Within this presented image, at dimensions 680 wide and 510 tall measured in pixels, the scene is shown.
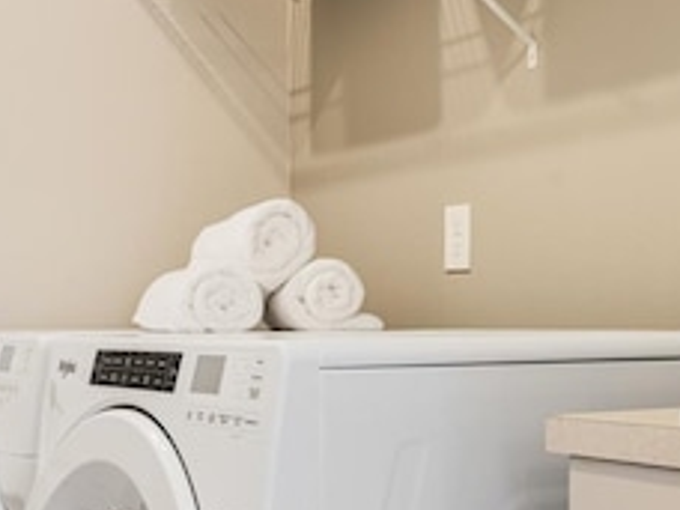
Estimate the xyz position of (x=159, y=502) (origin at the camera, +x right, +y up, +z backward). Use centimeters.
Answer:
(-18, -25, -126)

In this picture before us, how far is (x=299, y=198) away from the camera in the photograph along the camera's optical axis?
111 inches

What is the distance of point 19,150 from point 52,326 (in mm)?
348

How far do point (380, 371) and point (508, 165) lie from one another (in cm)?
99

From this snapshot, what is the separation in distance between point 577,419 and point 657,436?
107 millimetres

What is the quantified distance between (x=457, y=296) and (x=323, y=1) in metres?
0.80

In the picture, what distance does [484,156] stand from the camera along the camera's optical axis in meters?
2.24

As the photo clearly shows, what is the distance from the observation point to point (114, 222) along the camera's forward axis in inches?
103

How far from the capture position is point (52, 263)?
2537mm

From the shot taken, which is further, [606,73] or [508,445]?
[606,73]

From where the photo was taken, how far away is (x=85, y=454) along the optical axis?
1437 millimetres

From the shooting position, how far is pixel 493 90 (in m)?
2.22

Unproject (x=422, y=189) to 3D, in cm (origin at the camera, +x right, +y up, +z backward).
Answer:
(16, 12, -240)

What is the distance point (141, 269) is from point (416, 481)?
145cm

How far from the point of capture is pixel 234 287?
6.36ft

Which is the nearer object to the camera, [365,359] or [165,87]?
[365,359]

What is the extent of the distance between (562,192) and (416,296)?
46 centimetres

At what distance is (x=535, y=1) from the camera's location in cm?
212

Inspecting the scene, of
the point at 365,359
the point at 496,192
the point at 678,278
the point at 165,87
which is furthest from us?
the point at 165,87

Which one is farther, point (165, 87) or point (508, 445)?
point (165, 87)

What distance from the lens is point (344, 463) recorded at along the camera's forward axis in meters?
1.22

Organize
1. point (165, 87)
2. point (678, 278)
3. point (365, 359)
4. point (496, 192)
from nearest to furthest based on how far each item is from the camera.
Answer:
point (365, 359) < point (678, 278) < point (496, 192) < point (165, 87)

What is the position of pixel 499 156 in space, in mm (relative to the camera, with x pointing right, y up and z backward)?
(280, 171, -2199)
